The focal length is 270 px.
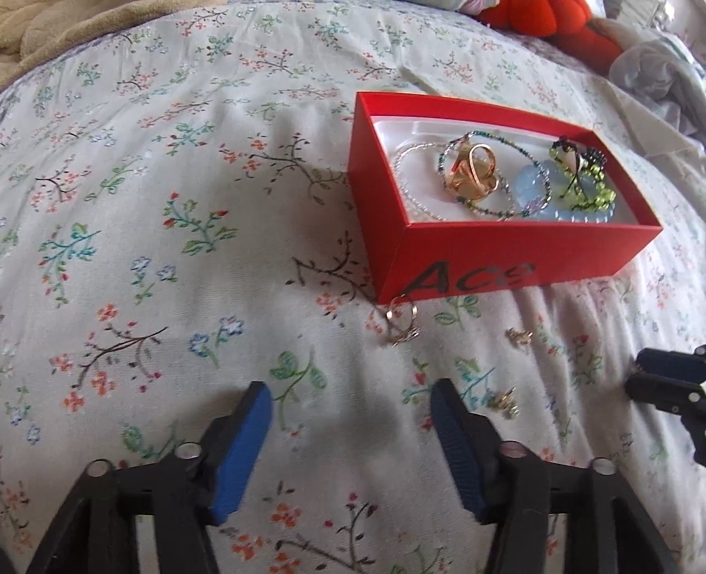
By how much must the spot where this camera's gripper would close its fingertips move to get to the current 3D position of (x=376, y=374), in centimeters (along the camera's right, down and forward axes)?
(1.0, -0.3, 0.1)

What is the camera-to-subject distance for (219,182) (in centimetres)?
16.5

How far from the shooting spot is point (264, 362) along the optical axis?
0.12m

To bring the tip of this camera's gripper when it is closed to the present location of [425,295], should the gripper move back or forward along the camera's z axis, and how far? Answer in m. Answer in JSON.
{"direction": "forward", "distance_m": 0.019}

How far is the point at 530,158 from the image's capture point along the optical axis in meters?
0.15

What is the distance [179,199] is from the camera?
0.511 feet

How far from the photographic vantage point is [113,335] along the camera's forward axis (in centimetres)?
11.4

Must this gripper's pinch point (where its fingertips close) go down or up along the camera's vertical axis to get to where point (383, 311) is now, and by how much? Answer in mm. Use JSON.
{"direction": "up", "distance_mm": 28}

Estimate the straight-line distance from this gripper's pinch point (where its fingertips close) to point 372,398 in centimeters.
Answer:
1.1

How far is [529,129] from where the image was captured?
0.549 ft

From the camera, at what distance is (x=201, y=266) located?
0.14 meters

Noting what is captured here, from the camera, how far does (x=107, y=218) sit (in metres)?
0.14

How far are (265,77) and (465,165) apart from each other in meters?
0.25

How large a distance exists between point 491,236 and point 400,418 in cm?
8.0

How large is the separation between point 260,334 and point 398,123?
0.417ft

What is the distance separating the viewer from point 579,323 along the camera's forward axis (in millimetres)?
156

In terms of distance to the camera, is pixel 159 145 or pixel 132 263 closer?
pixel 132 263

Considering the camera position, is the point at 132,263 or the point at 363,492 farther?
the point at 132,263

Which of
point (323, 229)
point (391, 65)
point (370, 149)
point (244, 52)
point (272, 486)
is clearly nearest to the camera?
point (272, 486)

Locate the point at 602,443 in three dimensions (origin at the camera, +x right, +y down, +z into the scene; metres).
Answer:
(0.135, 0.080, 0.123)

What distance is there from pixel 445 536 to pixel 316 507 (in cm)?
5.3

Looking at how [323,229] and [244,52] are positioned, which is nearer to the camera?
[323,229]

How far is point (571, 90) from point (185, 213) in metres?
0.58

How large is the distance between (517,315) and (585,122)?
0.44 meters

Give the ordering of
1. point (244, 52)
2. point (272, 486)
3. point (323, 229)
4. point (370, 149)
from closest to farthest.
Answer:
point (272, 486) → point (370, 149) → point (323, 229) → point (244, 52)

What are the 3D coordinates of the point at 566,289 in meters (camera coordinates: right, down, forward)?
(0.130, -0.005, 0.167)

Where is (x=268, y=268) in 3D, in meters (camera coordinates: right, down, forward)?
(-0.038, -0.013, 0.143)
